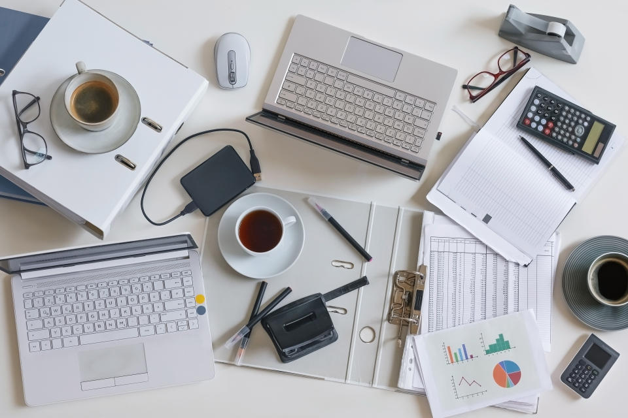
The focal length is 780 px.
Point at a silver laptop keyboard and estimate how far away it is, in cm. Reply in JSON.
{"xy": [110, 310], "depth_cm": 130.6}
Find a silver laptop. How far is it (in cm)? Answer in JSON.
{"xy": [356, 97], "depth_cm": 127.2}
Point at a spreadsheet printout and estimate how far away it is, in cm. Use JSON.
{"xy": [483, 282], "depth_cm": 134.1}
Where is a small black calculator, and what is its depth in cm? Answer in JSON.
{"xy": [565, 125], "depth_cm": 134.6}
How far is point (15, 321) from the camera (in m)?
1.30
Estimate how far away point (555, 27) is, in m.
1.32
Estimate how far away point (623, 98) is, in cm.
137.9
